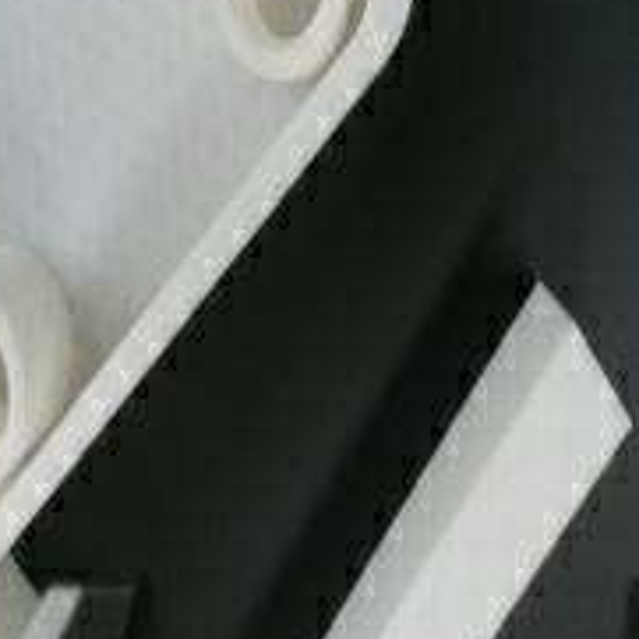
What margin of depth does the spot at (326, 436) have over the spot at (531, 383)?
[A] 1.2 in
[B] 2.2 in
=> A
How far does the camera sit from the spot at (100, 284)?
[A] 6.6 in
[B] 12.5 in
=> A
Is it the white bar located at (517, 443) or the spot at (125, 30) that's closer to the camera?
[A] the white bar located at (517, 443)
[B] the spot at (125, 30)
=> A
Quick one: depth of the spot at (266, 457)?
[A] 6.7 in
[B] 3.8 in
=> A
